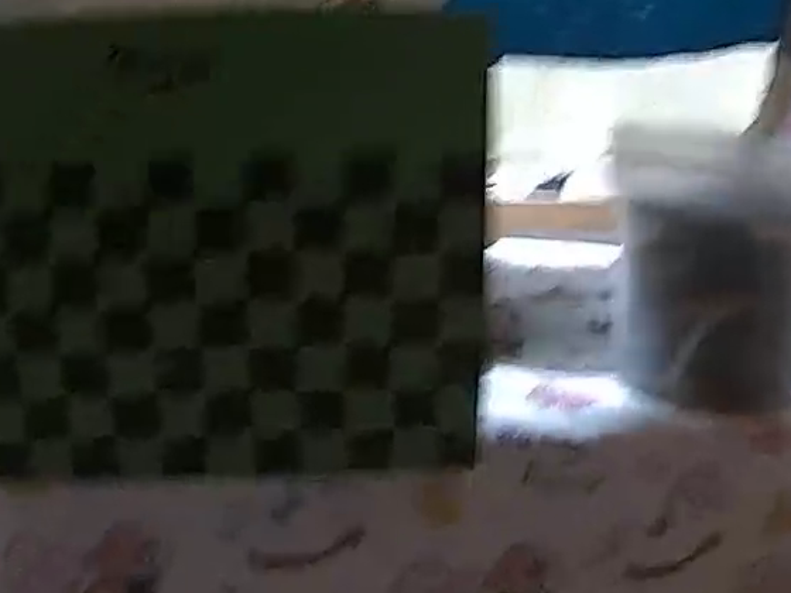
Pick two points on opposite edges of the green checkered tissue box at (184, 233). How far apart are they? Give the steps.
Physical span ≈ 12.6 cm
Endpoints: (181, 15), (188, 474)
Apparent span = √((188 − 181)² + (474 − 15)²) = 459 px
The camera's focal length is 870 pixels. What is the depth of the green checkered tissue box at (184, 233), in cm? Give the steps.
Distance = focal length × physical span ÷ apparent span = 870 × 12.6 ÷ 459 = 23.9 cm
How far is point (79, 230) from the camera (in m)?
0.219
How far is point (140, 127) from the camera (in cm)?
21.3
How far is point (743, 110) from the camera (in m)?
0.311
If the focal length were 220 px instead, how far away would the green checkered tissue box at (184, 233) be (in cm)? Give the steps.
Distance = focal length × physical span ÷ apparent span = 220 × 12.6 ÷ 459 = 6.0 cm
